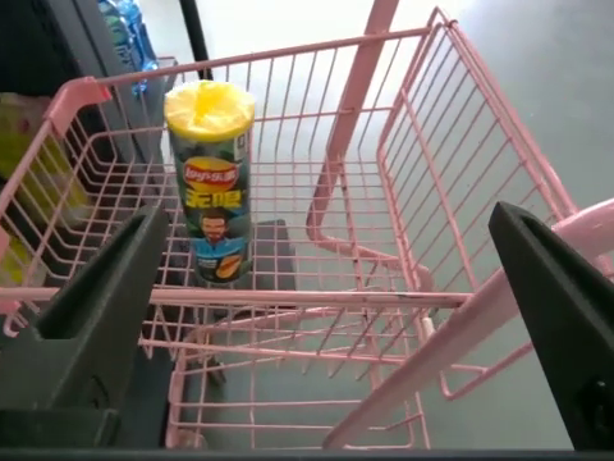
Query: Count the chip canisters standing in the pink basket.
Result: There is one chip canister in the basket.
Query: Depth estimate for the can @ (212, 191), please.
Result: 31.2 centimetres
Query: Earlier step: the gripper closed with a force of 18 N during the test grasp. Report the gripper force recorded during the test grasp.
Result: The gripper force recorded during the test grasp was 18 N.
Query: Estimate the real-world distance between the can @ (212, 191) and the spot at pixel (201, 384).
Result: 59.5 centimetres
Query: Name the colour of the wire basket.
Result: The wire basket is pink.
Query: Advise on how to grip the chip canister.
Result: Close the gripper gently around the middle of its body so that it isn't crushed and the lid stays on.
